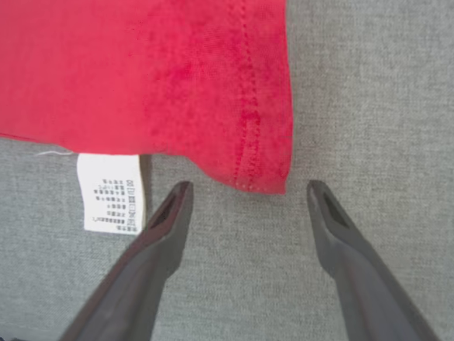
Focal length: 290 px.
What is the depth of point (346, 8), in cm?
10.7
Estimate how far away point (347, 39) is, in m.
0.106
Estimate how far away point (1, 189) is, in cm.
12.1
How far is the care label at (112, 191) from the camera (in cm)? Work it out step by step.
True span ≈ 3.1 cm
Edge pixels: (111, 233), (113, 156)
Span in the image = √((113 - 111)² + (233 - 156)²) = 77 px
Depth = focal length · true span / span in the image = 290 · 3.1 / 77 = 11.7 cm
